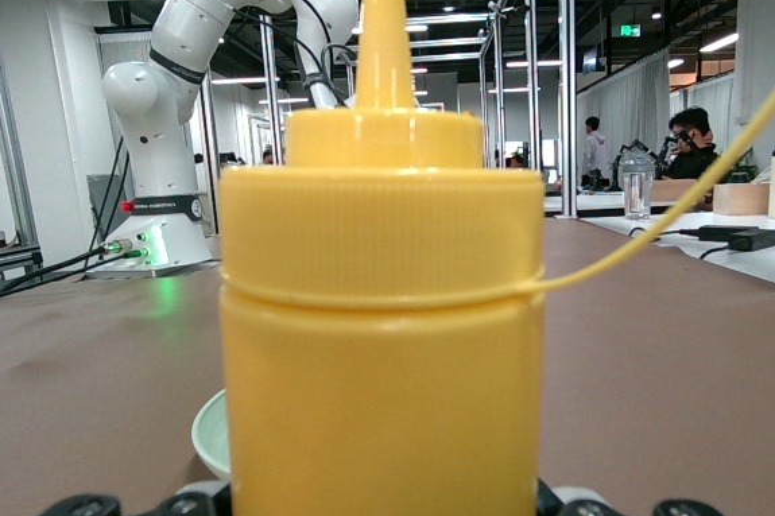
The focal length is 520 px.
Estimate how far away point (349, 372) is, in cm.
7.7
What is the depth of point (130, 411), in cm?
38.9
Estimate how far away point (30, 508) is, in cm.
27.6
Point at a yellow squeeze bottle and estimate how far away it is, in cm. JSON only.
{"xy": [382, 334], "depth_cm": 7.7}
